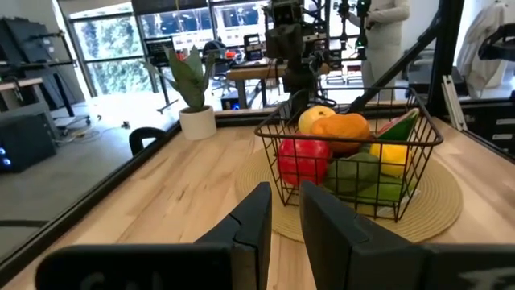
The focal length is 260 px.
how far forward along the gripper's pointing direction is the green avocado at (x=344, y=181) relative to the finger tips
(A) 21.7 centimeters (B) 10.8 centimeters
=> A
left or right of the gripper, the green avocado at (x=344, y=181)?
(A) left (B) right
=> B
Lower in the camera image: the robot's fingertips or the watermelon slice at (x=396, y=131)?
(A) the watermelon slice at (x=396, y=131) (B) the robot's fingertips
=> B
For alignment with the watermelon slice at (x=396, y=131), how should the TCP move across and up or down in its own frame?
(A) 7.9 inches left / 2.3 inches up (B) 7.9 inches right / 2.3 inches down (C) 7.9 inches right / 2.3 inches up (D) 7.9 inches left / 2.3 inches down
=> B
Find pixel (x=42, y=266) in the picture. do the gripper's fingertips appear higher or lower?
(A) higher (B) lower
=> A
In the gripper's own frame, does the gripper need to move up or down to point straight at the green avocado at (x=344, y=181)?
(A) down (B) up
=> A
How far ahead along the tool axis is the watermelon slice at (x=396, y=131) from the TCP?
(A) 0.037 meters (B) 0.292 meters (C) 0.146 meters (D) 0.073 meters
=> B
